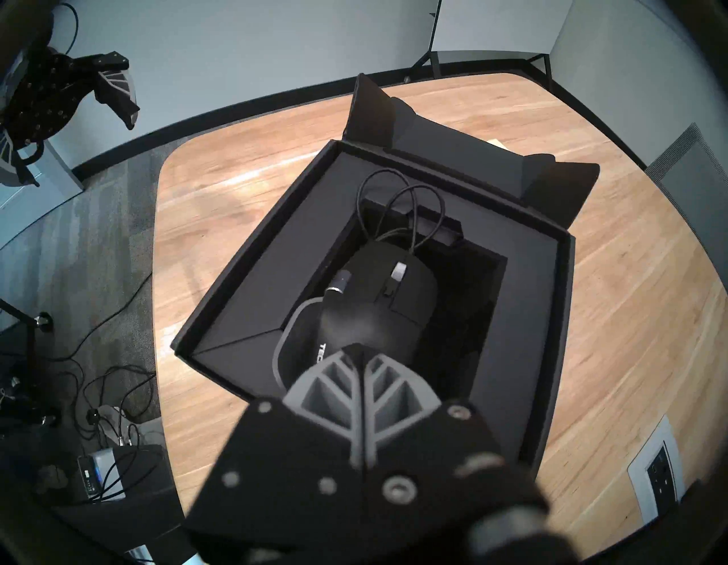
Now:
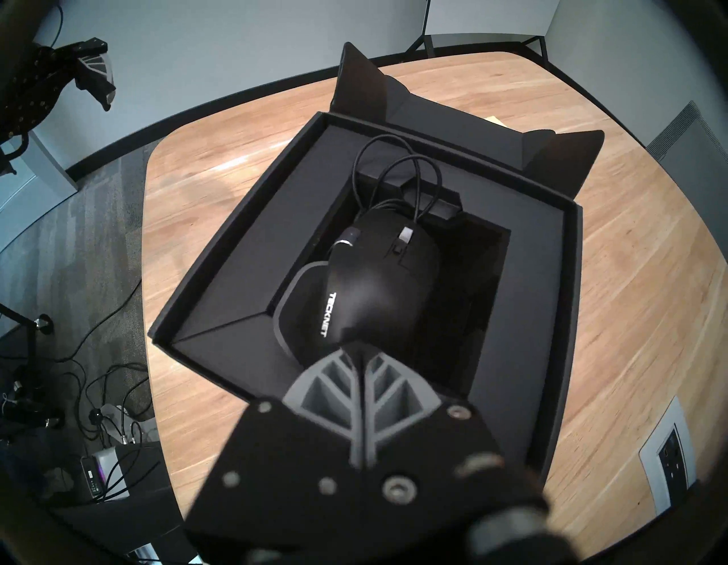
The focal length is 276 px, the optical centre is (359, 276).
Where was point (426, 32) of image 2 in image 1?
[432, 48]
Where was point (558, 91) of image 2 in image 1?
[560, 114]
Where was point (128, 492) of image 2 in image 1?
[124, 494]
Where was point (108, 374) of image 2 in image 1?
[106, 375]
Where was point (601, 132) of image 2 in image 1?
[596, 165]
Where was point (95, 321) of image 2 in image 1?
[95, 322]
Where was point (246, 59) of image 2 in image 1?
[256, 69]
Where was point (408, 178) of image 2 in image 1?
[413, 206]
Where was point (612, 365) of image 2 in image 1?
[601, 385]
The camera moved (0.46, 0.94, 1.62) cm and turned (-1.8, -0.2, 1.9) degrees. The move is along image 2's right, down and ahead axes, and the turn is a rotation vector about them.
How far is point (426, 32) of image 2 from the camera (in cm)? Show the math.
Match in image 1: (432, 48)
Lens distortion: too large to triangulate
Estimated depth ≈ 143.2 cm
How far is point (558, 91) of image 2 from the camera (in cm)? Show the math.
Match in image 1: (560, 114)
Lens distortion: too large to triangulate
Estimated depth ≈ 55.5 cm
